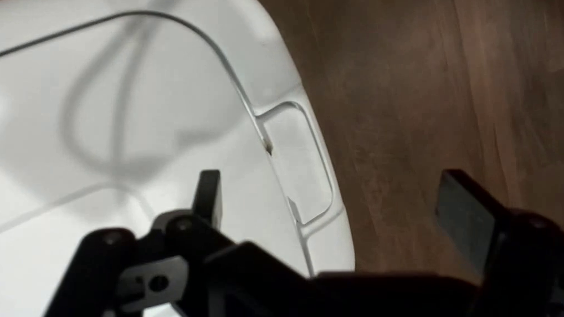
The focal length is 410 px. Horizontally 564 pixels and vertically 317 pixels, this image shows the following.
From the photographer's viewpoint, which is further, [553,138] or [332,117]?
[553,138]

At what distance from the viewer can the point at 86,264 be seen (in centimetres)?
9.5

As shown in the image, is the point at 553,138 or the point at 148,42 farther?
the point at 553,138

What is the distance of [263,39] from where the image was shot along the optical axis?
252 mm

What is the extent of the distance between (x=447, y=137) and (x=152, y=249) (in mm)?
1098

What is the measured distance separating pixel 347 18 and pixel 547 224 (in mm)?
862

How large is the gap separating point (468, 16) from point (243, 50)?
949 millimetres

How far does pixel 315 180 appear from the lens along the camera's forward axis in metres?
0.286

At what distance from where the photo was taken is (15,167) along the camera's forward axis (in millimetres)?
221

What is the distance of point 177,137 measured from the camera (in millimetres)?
242

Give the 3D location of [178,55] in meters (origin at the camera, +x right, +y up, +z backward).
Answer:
(-0.061, 0.061, -0.233)

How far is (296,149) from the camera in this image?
0.275 m

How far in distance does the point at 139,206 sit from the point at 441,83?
96.3 cm

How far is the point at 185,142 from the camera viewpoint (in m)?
0.244

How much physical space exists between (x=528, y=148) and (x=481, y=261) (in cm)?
124.5

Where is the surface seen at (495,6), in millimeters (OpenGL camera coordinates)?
(528, 377, -1034)

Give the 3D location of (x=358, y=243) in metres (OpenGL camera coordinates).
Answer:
(0.199, -0.223, -1.093)

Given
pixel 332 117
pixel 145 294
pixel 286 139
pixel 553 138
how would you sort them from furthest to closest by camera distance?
pixel 553 138, pixel 332 117, pixel 286 139, pixel 145 294

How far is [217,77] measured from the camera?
0.793ft

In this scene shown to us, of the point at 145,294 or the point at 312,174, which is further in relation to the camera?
the point at 312,174

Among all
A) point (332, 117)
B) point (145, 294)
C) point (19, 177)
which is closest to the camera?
point (145, 294)

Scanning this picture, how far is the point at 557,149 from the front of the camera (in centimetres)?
124.4

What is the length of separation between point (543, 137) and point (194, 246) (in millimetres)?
1352
